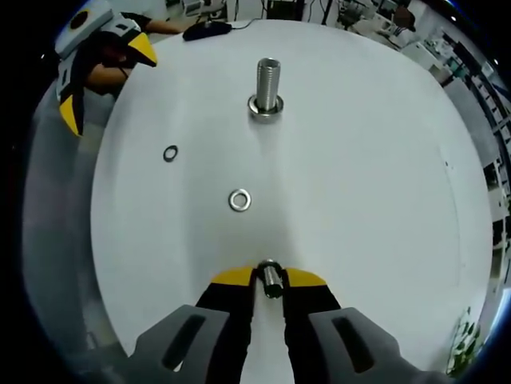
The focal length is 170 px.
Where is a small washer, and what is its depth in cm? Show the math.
Location: (240, 192)
Opposite edges: (228, 200), (251, 200)
Size in the image = 251 - 228 = 23 px
Physical size ~ 1.9 cm
Distance = focal length * physical size / size in the image = 170 * 1.9 / 23 = 14.0 cm
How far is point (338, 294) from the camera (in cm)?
12.4
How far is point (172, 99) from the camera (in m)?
0.174
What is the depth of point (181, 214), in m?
0.139
